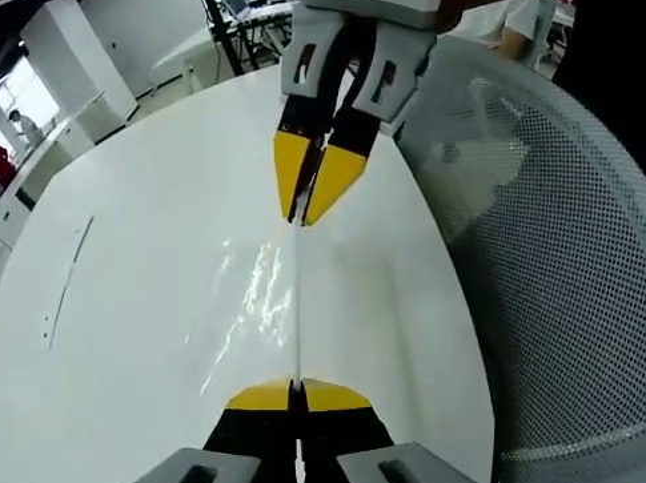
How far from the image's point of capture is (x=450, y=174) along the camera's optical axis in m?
0.292

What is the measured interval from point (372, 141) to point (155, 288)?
0.984ft

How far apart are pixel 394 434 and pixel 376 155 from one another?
319 millimetres

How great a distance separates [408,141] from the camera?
1.156ft

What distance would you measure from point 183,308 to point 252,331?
93mm

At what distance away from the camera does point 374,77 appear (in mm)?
140

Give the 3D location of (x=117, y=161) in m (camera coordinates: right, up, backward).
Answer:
(-0.528, 0.216, -0.571)

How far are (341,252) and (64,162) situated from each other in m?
3.400

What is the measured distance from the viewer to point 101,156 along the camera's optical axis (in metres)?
0.649

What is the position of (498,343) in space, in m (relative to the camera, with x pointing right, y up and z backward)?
(0.168, -0.093, -0.215)

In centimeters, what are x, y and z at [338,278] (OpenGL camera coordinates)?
(1.5, -3.5, -26.5)

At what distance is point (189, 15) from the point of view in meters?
2.934

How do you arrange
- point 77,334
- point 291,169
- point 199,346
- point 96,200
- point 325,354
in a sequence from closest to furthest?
point 291,169 < point 325,354 < point 199,346 < point 77,334 < point 96,200

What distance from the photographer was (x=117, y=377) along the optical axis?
235mm

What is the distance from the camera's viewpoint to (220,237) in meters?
0.326

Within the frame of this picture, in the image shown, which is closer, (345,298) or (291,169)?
(291,169)

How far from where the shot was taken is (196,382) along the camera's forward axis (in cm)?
22.5

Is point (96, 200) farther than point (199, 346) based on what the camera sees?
Yes

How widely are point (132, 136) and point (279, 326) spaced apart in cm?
76.5

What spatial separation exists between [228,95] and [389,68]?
614mm

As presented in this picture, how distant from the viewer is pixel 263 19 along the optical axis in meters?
0.594

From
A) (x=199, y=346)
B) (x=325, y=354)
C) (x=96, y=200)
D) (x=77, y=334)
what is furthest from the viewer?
(x=96, y=200)

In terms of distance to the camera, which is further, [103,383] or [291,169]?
[103,383]
